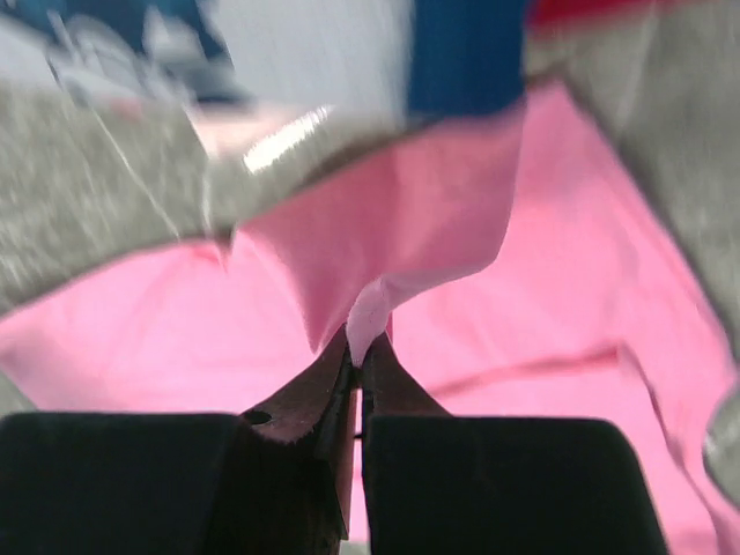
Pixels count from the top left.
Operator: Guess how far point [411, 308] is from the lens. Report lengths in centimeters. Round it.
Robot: About 27 centimeters.
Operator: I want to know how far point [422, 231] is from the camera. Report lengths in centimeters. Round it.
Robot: About 23 centimeters.
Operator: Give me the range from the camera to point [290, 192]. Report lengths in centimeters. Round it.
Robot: About 25 centimeters.
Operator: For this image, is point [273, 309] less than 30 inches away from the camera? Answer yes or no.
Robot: Yes.
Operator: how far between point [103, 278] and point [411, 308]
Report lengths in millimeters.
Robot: About 243 millimeters.
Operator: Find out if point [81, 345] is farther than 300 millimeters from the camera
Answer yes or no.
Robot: Yes.
